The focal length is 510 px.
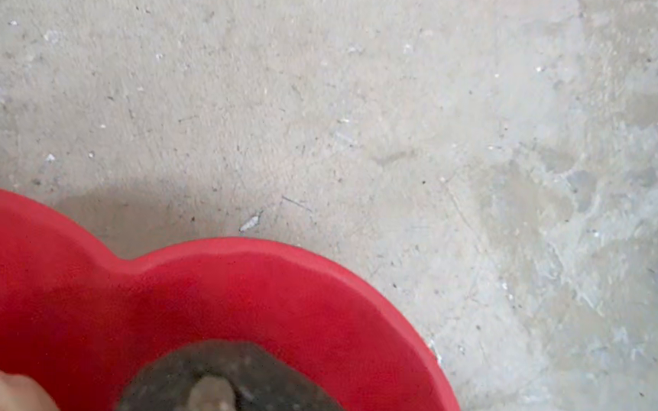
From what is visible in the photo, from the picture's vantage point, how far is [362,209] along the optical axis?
0.577ft

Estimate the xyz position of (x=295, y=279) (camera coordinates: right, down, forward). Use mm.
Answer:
(-8, 15, 111)

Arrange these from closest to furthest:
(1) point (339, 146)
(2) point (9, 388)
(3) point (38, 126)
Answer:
(2) point (9, 388) → (3) point (38, 126) → (1) point (339, 146)

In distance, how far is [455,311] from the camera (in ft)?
0.578

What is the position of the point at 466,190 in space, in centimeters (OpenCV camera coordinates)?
(4.6, -0.4, 19.0)

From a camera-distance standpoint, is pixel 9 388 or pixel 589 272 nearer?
pixel 9 388

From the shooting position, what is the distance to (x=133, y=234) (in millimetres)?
151

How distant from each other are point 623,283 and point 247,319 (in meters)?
0.146

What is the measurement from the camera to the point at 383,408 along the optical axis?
11.5cm

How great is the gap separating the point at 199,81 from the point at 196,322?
0.088 meters

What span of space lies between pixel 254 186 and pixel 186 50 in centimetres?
5.0

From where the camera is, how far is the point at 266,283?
11.1 cm

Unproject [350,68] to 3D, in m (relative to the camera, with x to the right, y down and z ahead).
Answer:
(0.006, -0.045, 0.189)

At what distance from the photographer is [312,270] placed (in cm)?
11.1

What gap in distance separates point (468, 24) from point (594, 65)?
5.3cm

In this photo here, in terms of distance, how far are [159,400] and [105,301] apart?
0.135ft

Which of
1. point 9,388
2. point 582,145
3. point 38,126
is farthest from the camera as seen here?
point 582,145

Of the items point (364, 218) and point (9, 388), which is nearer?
point (9, 388)

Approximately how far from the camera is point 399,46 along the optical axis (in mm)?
198

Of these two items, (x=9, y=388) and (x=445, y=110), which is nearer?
(x=9, y=388)

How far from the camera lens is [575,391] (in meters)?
0.182

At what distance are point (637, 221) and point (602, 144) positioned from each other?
0.095 ft

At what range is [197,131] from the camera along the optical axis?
0.166 m
